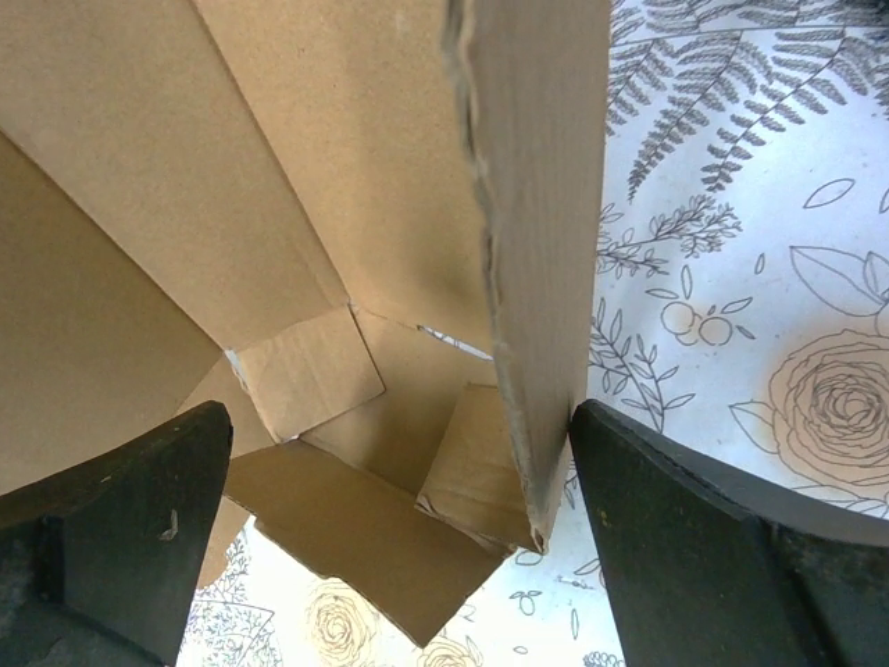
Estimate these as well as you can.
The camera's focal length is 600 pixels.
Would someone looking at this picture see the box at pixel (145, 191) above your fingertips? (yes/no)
Yes.
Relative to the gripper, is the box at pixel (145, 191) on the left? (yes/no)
Yes.
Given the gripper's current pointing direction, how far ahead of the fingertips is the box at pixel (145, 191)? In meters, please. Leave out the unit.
0.04
